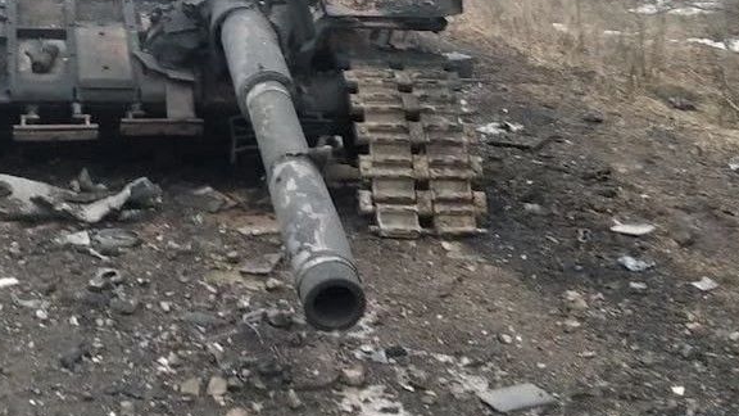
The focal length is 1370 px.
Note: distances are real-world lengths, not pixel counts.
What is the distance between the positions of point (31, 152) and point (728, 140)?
443 cm

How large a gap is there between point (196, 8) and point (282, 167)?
2772 mm

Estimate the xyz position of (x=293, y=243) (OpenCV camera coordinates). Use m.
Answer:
(-0.23, 0.11, 4.12)

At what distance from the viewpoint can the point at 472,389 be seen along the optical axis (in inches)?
202

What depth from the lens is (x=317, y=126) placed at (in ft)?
24.6

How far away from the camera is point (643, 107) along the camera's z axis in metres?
10.0

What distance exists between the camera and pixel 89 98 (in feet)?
23.0

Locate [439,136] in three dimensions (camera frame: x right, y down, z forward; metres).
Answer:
(0.35, -0.37, 7.10)

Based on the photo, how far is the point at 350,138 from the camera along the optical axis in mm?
7685

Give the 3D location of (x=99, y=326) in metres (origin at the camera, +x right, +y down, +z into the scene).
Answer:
(-1.08, 0.48, 5.43)

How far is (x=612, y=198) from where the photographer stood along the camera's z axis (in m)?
7.60

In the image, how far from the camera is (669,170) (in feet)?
27.1

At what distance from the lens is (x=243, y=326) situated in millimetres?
5494

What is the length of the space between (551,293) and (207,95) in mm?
2162

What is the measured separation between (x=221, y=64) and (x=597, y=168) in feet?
7.68

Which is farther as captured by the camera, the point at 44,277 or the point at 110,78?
the point at 110,78

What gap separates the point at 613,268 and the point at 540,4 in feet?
25.5

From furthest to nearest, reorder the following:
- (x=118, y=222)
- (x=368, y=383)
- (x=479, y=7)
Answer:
(x=479, y=7), (x=118, y=222), (x=368, y=383)

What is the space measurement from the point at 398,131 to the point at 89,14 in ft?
6.23

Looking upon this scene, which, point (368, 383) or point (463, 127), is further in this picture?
point (463, 127)

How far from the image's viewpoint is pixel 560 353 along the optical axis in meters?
5.53

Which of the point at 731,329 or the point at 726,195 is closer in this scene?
the point at 731,329

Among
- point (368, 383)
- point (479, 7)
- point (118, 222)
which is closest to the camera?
point (368, 383)
